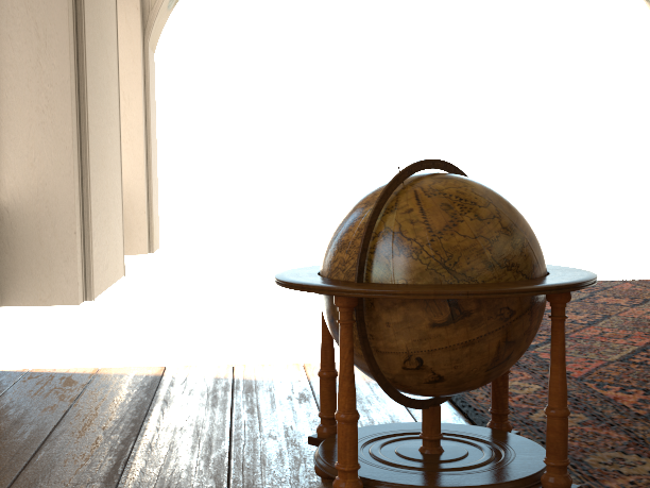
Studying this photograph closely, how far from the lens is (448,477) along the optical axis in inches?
140

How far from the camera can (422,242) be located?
11.4 feet

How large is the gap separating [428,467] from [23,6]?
8.48m

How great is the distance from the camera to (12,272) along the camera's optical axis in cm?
1058

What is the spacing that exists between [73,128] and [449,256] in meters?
8.02

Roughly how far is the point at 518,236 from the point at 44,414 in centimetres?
327

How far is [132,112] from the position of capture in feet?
60.0

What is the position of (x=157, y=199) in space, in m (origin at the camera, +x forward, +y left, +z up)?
(20.17, 3.61, 0.96)

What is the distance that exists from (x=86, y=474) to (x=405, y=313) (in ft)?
6.14

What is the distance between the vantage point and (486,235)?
138 inches

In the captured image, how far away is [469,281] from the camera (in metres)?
3.44

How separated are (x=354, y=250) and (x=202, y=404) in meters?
2.53

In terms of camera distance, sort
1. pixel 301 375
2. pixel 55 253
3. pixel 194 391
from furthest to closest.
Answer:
pixel 55 253, pixel 301 375, pixel 194 391

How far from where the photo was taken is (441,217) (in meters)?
3.52

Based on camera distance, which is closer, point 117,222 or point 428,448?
point 428,448

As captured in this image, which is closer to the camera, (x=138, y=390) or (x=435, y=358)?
(x=435, y=358)

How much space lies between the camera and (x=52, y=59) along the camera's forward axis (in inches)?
413

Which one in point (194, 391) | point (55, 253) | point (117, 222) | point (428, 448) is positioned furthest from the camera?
point (117, 222)

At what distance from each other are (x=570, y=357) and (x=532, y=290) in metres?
4.05

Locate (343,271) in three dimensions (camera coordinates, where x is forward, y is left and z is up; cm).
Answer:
(362, -7, -11)

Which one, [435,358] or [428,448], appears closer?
[435,358]

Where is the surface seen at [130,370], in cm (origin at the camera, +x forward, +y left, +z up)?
(685, 144, -93)

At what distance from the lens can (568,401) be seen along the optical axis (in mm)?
5732
